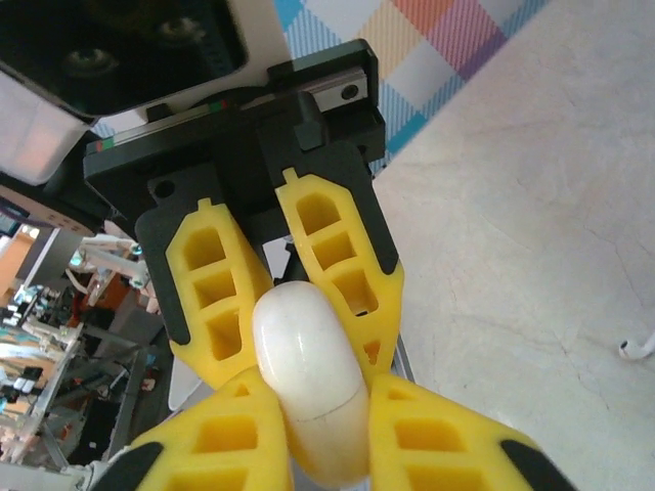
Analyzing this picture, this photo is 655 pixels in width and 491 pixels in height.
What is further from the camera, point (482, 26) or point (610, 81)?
point (482, 26)

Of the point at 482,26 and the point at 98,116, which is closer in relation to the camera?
the point at 98,116

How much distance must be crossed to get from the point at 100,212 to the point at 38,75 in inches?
14.00

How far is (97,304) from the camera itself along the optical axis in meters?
3.692

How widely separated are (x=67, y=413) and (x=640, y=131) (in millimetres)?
3654

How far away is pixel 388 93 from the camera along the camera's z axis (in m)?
0.689

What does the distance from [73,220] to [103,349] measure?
12.083ft

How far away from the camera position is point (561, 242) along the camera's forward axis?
0.381 m

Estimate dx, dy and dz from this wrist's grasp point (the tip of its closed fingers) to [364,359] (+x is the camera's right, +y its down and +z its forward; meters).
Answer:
(0.009, -0.006, 0.010)

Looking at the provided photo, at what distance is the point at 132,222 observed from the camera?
129 millimetres

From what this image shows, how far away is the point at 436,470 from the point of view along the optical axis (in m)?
0.057

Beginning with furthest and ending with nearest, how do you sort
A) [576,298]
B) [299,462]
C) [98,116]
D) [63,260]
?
[63,260], [576,298], [98,116], [299,462]

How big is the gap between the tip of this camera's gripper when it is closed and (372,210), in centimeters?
4.9

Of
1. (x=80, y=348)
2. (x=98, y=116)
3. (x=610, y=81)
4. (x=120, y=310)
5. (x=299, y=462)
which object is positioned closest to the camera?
(x=299, y=462)

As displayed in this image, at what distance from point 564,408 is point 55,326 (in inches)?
132.87

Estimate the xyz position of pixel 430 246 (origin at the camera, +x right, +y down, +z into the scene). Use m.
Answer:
(0.139, -0.001, 0.518)

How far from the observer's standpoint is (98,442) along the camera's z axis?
2.886 meters

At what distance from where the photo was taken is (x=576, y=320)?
338 millimetres

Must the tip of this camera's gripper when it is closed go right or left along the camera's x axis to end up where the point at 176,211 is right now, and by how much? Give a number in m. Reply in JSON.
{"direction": "left", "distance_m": 0.042}

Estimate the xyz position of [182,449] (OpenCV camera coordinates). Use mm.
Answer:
(-21, 31, 61)

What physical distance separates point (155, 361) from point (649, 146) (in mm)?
3808

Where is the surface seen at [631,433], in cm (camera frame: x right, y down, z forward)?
(21.5, 13.0, 27.7)

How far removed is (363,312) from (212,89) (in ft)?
0.267

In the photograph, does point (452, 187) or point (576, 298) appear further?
point (452, 187)

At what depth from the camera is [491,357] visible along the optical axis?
0.383m

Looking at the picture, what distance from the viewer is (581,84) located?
1.461 ft

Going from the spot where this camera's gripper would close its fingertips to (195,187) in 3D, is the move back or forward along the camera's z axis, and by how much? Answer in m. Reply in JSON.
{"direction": "forward", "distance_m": 0.019}
